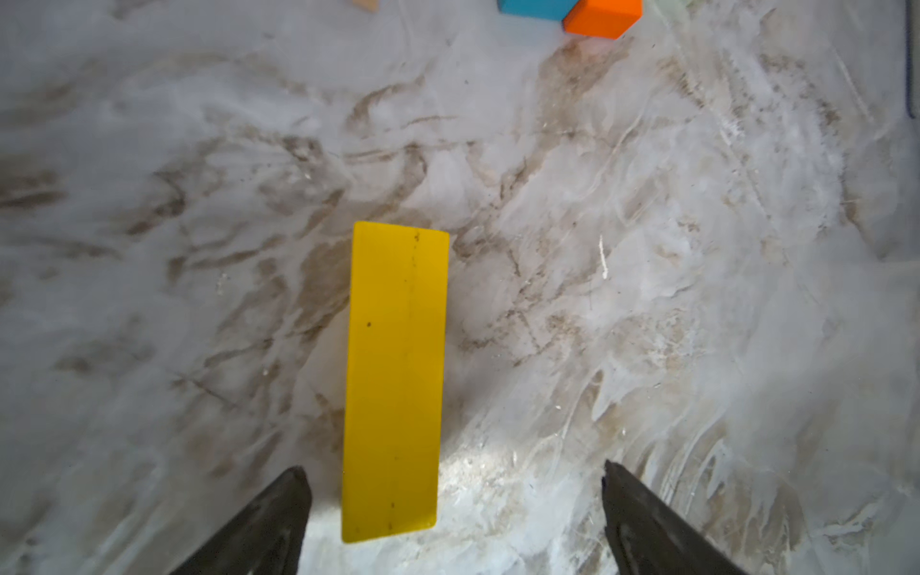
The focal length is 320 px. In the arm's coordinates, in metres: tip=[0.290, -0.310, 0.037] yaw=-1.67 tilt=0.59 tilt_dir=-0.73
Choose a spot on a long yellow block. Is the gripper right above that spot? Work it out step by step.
Long yellow block: pixel (393, 378)
Spot straight below the gripper: (443, 466)
Offset right in the picture ≈ -0.017 m
Offset up in the picture ≈ 0.028 m
Picture right, in the arm's axes = (cos(yaw), sin(yaw)) = (cos(-1.67), sin(-1.67)) = (-0.099, -0.995)
Picture up, in the arm's axes = (-sin(yaw), cos(yaw)) = (0.995, -0.099)
Move = offset right * picture right + offset up * picture up = -0.017 * (-0.099, -0.995) + 0.028 * (0.995, -0.099) = (0.030, 0.014) m
Goal = tip + move = (0.290, -0.310) + (0.030, 0.014) = (0.320, -0.296) m
Length of the move = sqrt(0.030^2 + 0.014^2) = 0.033 m
Lined up (within 0.02 m)? 0.033 >= 0.02, so no
